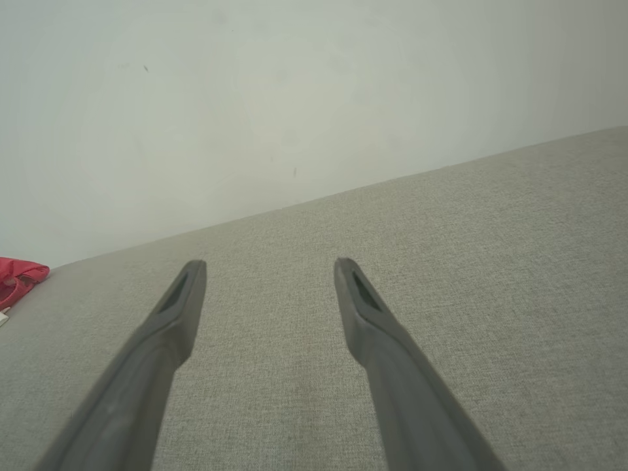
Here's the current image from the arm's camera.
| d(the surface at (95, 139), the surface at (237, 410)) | 635 mm. |
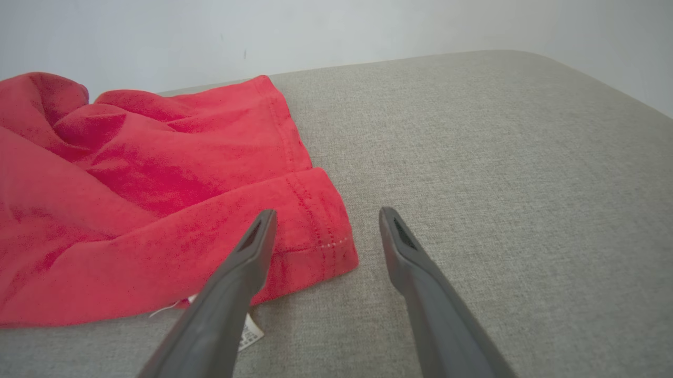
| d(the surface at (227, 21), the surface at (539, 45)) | 632 mm. |
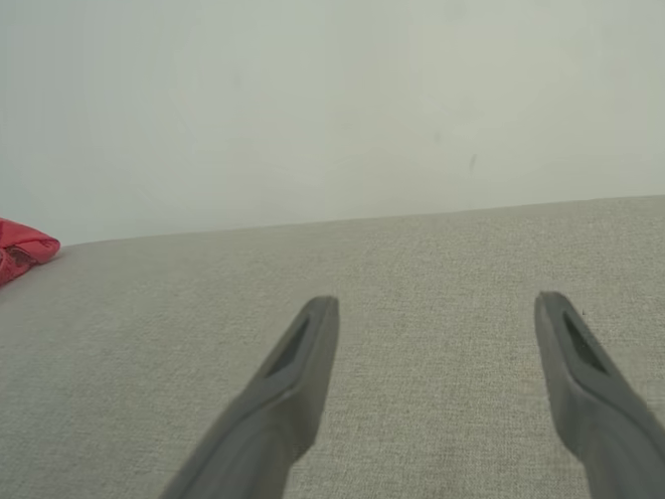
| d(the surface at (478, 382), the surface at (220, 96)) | 565 mm. |
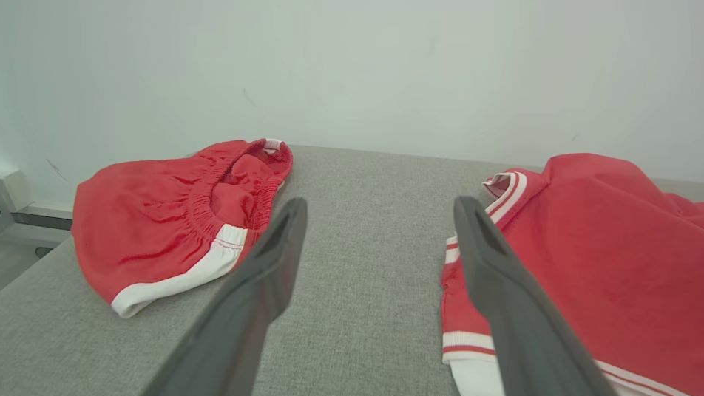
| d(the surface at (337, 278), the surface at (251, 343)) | 201 mm. |
